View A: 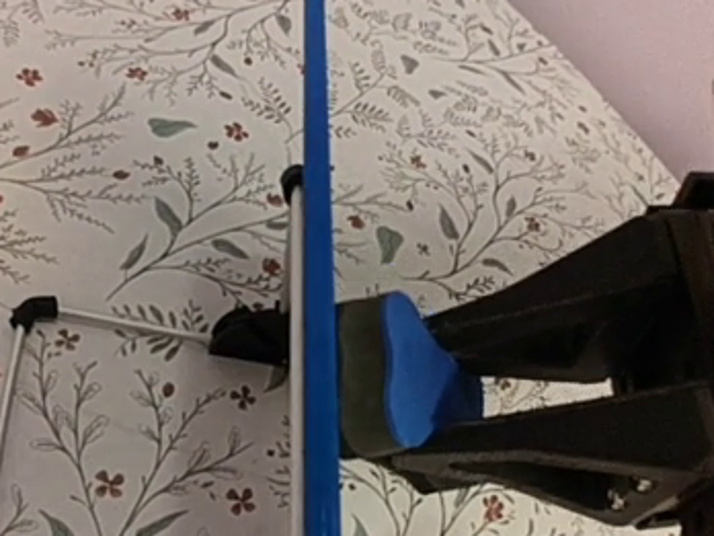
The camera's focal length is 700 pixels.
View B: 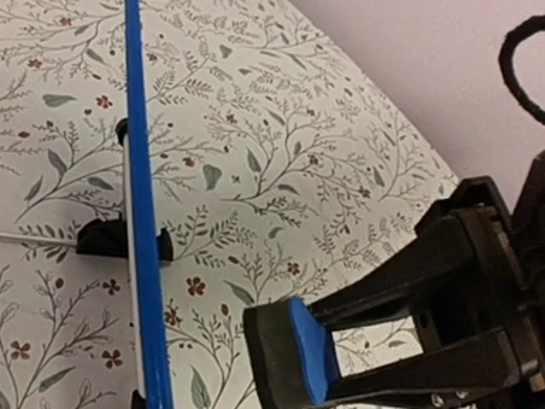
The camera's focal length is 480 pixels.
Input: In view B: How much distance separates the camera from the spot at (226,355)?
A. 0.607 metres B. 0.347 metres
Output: B
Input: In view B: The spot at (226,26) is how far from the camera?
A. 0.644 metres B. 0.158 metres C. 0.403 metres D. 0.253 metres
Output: A
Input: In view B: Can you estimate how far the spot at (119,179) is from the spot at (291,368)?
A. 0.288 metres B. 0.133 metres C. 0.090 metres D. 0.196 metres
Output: A
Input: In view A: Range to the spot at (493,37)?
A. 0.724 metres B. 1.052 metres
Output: A
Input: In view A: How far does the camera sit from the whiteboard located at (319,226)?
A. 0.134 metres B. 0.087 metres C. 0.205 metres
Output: A
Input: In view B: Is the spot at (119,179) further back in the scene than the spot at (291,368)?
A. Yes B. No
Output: A
